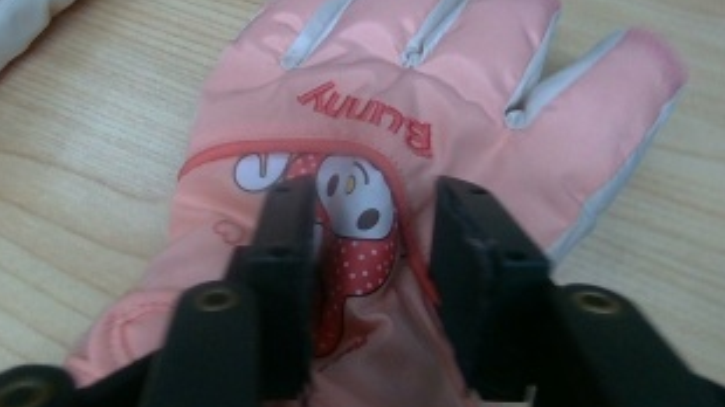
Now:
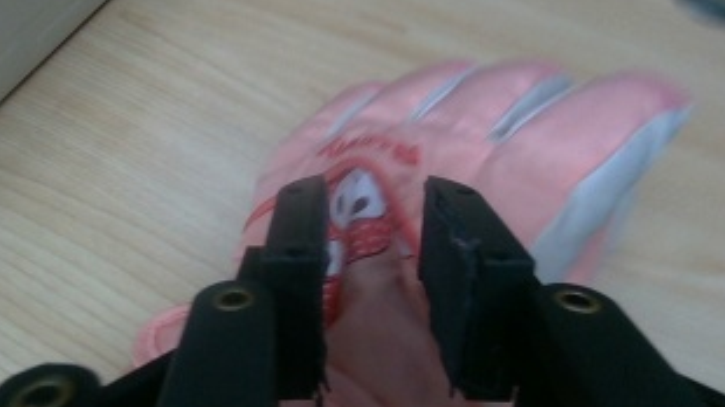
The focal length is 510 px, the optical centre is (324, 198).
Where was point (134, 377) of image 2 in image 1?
on the gripper
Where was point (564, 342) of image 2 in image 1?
on the gripper
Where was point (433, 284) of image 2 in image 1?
on the gripper
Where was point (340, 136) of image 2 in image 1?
moved
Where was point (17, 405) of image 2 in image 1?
on the gripper
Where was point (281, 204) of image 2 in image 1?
on the gripper
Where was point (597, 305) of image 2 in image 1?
on the gripper
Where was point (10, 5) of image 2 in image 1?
out of view
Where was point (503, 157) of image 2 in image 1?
moved
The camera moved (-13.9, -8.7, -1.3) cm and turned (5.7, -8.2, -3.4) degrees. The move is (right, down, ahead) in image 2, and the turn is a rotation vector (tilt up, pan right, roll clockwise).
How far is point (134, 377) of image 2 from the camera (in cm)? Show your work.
Same point in image 1: it moves with the camera, so can't triangulate
Depth by eye ≈ 6.7 cm
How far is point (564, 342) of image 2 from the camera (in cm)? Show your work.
Same point in image 1: it moves with the camera, so can't triangulate
Depth by eye ≈ 6.1 cm
